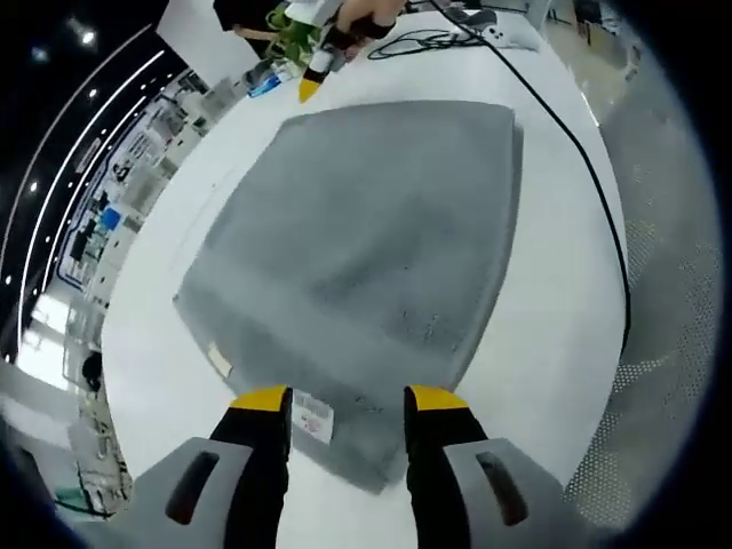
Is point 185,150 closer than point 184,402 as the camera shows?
No

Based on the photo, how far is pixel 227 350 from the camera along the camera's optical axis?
207 millimetres

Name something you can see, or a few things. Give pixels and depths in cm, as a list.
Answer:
- white table (549, 287): 12.4 cm

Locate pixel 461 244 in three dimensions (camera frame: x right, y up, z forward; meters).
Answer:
(0.073, 0.024, 0.160)

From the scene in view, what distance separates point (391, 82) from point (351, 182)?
0.25 m

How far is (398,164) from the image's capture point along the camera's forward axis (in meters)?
0.21

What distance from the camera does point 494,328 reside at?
0.13 metres

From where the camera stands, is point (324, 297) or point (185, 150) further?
point (185, 150)

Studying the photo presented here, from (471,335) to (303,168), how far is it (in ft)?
0.85

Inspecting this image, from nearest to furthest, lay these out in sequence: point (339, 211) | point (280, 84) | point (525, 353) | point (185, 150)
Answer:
1. point (525, 353)
2. point (339, 211)
3. point (280, 84)
4. point (185, 150)

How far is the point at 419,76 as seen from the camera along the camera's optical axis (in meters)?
0.29

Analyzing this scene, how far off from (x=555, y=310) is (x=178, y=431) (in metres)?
0.40

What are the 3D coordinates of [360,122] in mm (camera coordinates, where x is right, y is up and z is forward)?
(3, 205, 273)

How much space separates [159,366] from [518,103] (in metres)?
0.62

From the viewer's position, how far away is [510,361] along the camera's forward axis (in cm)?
11.9

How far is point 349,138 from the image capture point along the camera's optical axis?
10.41 inches

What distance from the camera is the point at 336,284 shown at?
0.614ft

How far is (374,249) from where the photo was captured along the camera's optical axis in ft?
0.61
